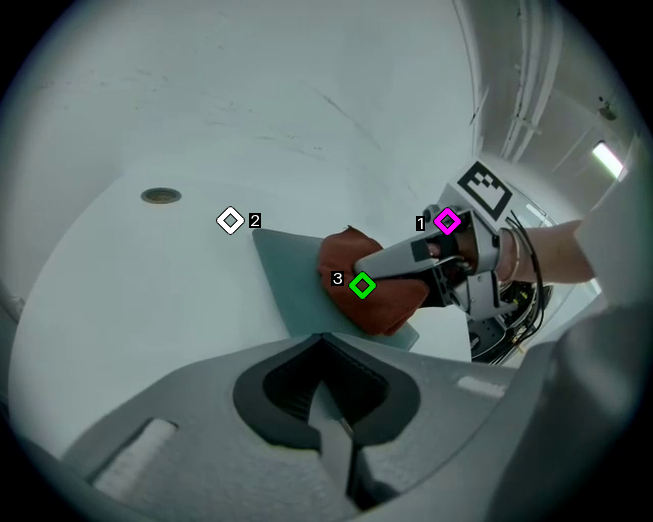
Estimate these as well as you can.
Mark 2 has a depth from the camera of 20.8 centimeters.
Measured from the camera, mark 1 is 12.2 centimeters away.
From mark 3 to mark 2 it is 21.0 centimeters.
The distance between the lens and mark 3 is 14.8 centimeters.
